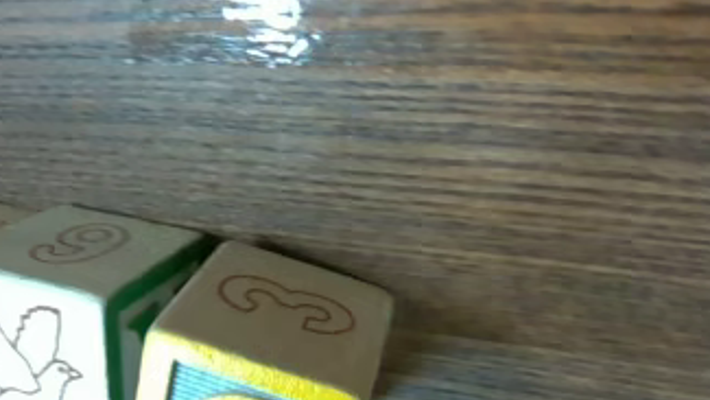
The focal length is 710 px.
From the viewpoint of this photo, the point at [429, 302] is 11.2 cm away.
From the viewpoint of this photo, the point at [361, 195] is 11.0 cm away.
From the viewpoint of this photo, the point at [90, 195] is 12.7 cm away.
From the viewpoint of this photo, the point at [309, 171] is 11.2 cm away.
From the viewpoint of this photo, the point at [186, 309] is 9.8 cm away.
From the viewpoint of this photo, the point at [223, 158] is 11.6 cm away.
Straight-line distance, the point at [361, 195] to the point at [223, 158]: 2.4 cm.
